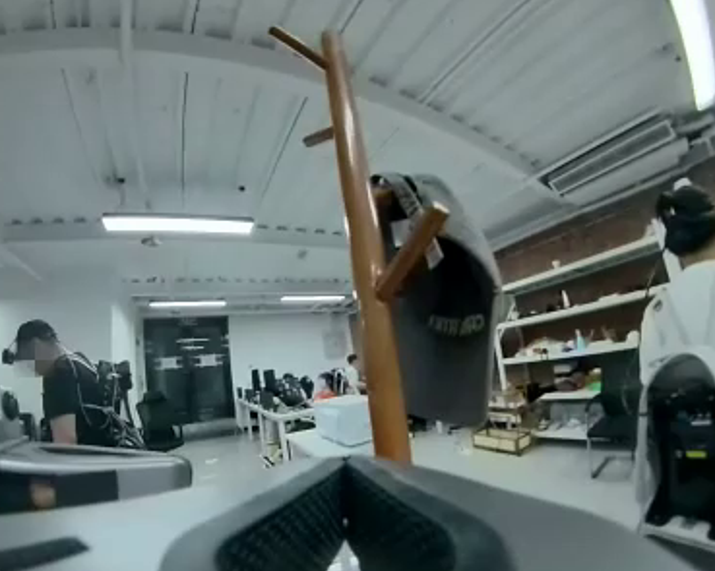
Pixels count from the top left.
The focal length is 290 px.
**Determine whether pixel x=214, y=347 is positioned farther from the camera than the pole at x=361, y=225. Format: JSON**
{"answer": true}

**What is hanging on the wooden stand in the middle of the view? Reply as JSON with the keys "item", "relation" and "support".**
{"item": "grey cap", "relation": "hanging on", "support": "wooden stand"}

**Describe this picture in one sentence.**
A wrist or gripper camera looks up at a wooden stand with a cap on it, in a bright white workshop with shelves, desks and several people in the background.

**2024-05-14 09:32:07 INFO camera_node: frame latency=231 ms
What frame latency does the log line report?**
The log line reports a frame latency of 231 ms.

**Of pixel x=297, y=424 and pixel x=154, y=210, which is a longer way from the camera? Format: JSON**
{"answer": "pixel x=297, y=424"}

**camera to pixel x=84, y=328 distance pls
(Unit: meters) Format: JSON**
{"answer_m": 2.83}

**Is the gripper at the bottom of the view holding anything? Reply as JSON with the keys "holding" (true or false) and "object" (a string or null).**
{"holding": false, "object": null}

